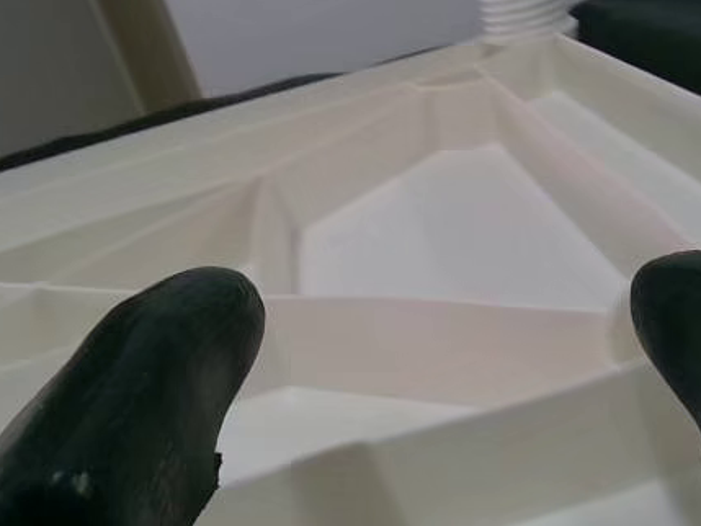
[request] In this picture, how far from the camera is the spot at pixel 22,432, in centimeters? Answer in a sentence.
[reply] Along the camera's viewing axis, the spot at pixel 22,432 is 6.6cm out.
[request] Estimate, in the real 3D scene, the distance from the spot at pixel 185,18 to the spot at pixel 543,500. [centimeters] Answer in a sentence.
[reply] A string stretched from the spot at pixel 185,18 to the spot at pixel 543,500 would measure 49.4cm.
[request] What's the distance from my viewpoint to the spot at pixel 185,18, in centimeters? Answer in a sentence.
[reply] The spot at pixel 185,18 has a depth from the camera of 52.8cm.
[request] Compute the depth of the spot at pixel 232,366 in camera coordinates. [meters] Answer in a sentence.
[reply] The spot at pixel 232,366 lies at roughly 0.092m from the camera.
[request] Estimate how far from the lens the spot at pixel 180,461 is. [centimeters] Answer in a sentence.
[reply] Seen from the camera, the spot at pixel 180,461 lies at a depth of 7.6cm.
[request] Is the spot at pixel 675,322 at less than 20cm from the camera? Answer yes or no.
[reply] yes
